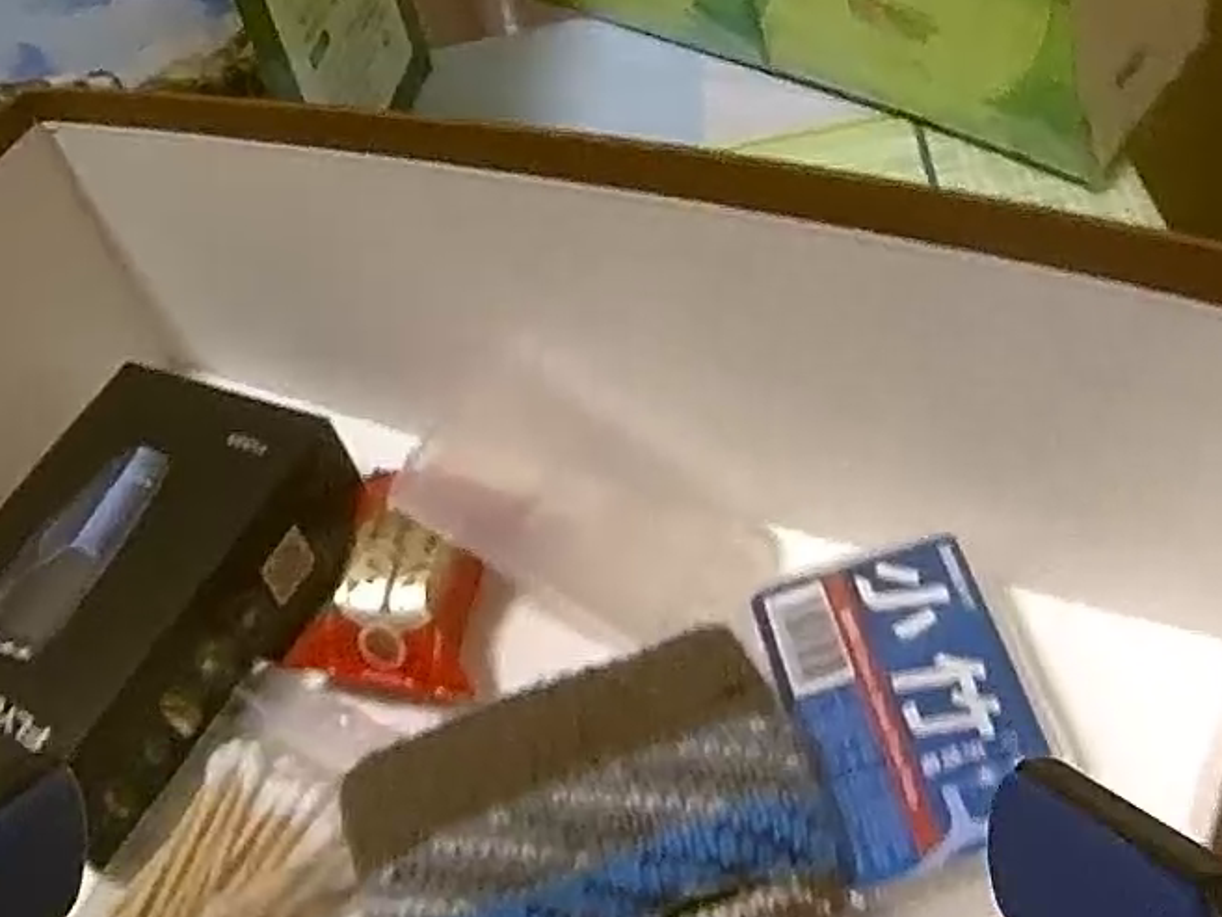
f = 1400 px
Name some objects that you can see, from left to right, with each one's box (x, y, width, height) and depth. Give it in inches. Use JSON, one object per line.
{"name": "red snack packet", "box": [283, 474, 202, 229], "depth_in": 13.1}
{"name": "blue small box", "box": [753, 538, 303, 353], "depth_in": 10.8}

